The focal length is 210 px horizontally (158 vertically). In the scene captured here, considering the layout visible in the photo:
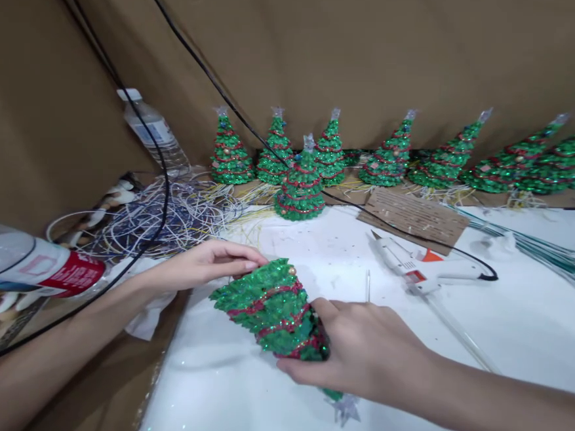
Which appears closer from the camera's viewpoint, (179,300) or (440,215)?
(179,300)

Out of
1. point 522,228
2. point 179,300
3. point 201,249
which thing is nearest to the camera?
point 201,249

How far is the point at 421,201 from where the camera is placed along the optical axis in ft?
1.302

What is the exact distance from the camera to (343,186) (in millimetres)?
471

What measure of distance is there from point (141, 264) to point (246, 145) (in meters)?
0.392

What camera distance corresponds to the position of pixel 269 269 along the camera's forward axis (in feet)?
0.705

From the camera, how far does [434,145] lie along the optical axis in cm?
46.3

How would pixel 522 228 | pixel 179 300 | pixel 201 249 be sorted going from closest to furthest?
pixel 201 249 → pixel 179 300 → pixel 522 228

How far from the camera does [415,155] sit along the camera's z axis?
533 mm

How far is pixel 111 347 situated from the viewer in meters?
0.232

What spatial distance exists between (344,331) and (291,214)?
249 mm

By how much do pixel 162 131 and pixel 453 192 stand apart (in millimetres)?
633

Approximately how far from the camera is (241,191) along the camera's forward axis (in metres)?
0.454

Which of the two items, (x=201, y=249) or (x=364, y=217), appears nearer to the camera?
(x=201, y=249)

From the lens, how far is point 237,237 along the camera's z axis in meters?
0.364

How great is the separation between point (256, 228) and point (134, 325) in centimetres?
23.1

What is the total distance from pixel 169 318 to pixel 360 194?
42.3cm

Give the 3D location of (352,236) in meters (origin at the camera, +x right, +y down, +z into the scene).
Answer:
(0.115, 0.050, 0.362)

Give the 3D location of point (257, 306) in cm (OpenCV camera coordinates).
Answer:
(-2.8, 11.3, 19.4)

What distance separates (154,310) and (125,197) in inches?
12.11

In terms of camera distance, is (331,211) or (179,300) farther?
(331,211)

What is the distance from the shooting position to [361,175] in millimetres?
485

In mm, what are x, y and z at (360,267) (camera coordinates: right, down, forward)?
(112, 106, 312)
